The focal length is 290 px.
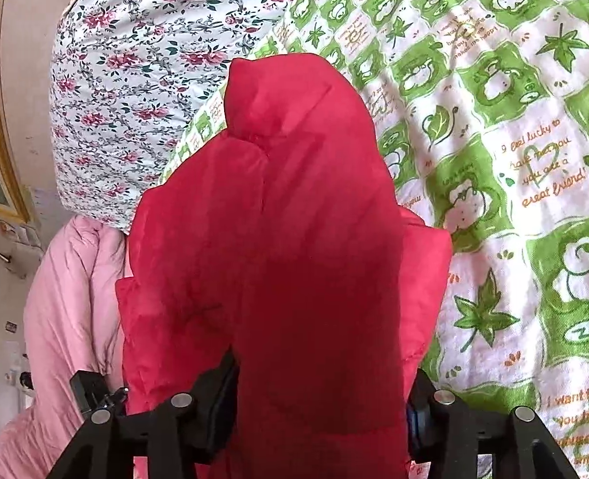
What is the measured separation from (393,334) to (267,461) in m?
0.054

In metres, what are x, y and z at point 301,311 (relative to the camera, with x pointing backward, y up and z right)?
(-0.085, -0.022, 0.002)

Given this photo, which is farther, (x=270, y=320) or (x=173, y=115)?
(x=173, y=115)

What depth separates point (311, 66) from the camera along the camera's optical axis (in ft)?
0.388

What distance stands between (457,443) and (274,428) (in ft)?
0.171

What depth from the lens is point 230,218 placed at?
11.4 cm

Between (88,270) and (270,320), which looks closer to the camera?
(270,320)

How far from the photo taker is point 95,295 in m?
0.697

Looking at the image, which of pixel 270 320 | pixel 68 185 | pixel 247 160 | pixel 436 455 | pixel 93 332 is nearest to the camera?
pixel 436 455

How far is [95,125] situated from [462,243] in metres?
0.582

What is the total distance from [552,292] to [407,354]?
0.176ft

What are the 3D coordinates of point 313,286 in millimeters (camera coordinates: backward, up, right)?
(-87, -14, 6)

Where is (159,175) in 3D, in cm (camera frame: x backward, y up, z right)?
(-59.4, 15.0, -30.4)

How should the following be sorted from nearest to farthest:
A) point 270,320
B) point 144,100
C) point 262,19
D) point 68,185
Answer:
point 270,320
point 262,19
point 144,100
point 68,185

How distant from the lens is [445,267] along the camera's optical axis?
0.087m

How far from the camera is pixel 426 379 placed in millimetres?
82

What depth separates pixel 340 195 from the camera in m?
0.092

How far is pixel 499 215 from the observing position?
88 mm

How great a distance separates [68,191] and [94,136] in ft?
0.918

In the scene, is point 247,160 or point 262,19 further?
point 262,19

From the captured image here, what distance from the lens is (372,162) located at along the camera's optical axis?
99 mm

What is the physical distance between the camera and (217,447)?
0.216 feet

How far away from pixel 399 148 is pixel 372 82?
69 millimetres
